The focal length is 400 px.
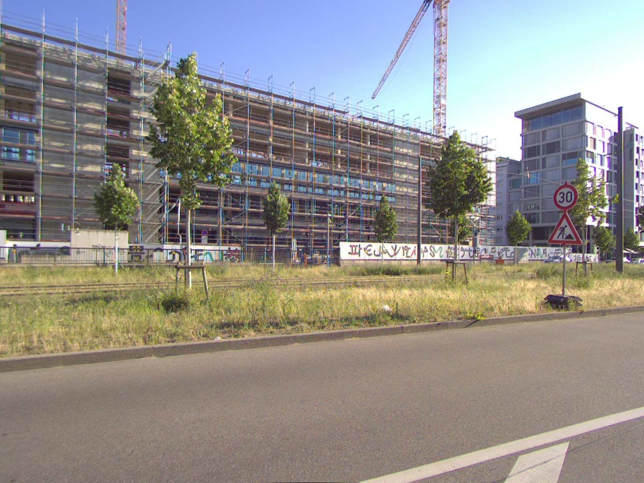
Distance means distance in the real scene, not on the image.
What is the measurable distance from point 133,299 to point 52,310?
149 centimetres

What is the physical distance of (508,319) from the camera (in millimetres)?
8007

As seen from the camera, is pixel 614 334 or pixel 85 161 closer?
pixel 614 334

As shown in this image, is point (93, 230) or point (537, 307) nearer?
point (537, 307)

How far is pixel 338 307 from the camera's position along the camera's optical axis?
27.4 ft

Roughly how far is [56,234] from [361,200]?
120 feet

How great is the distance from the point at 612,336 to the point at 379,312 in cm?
388

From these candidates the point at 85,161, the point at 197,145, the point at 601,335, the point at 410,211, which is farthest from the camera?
the point at 410,211

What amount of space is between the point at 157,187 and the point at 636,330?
42.9 m

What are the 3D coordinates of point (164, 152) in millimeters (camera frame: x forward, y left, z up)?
(9465, 3795, 2068)

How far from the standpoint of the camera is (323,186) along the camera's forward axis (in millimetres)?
54615

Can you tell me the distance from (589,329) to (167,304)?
8.39 m

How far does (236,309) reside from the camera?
7.81 meters

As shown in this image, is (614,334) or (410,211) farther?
(410,211)

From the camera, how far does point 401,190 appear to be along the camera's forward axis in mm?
60889

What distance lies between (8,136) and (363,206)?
41.9m

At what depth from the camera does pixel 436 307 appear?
811cm

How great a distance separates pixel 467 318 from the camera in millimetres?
7525

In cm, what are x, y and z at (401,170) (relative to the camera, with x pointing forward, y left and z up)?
(6343, -1267, 1089)

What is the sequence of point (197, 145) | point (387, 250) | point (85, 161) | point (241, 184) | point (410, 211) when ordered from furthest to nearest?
point (410, 211)
point (387, 250)
point (241, 184)
point (85, 161)
point (197, 145)

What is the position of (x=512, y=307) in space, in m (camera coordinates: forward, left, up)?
(8.79, -4.17, -1.39)

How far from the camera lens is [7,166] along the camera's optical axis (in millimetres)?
34487

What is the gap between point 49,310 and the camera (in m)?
7.51
